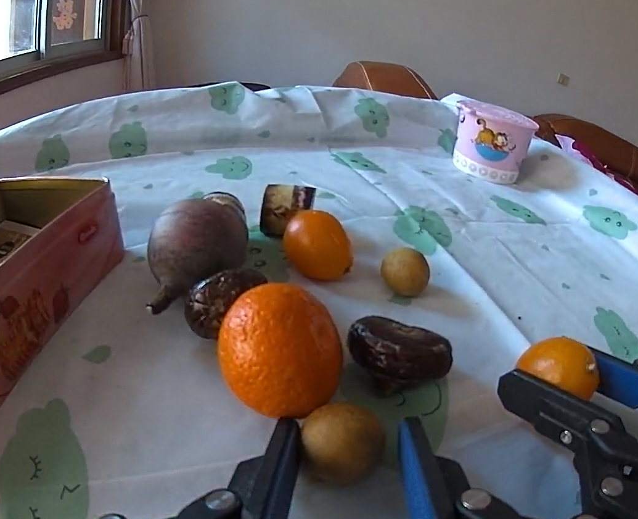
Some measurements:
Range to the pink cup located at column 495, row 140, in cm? Approx. 38.3 cm
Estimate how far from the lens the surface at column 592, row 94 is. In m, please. Approx. 2.186 m
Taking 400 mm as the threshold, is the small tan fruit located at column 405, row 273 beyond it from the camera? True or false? False
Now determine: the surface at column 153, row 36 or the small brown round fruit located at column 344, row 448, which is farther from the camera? The surface at column 153, row 36
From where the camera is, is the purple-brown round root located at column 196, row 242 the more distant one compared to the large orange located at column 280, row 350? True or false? True
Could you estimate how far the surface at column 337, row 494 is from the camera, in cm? Approx. 10.3 cm
